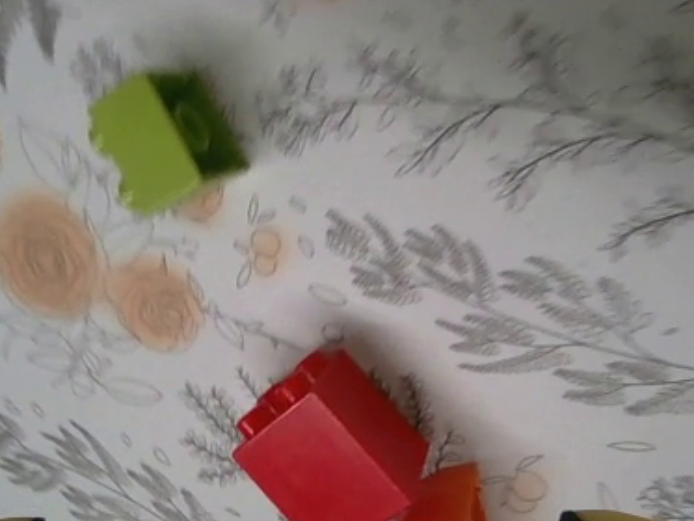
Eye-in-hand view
Question: What's the distance to the point at (62, 516) from the camera position? Give it in centimetres. Tell me briefly.
Answer: Maybe 24.9 cm.

Question: Using depth, how far is the point at (655, 10) from the point at (657, 203)? Give it in centimetres. Answer in a sentence.
Answer: That's roughly 4.5 cm.

Question: What's the depth to the point at (657, 203)? Give it in centimetres. Tell me briefly.
Answer: 18.2 cm or so.

Question: How far does the point at (655, 10) lie from the point of view of this shot? Give it in centimetres. Answer in a sentence.
Answer: I'd estimate 17.2 cm.

Question: Guess how far the point at (263, 64) is from the lens. Give it in centimetres. Answer in a sentence.
Answer: I'd say 19.6 cm.

Question: From the viewpoint of this shot, is the point at (441, 332) under 9.7 cm away? True or false?
Answer: false

Question: What's the camera's distance to the point at (155, 281)? Give it in centimetres. Tell me briefly.
Answer: Roughly 21.9 cm from the viewpoint.

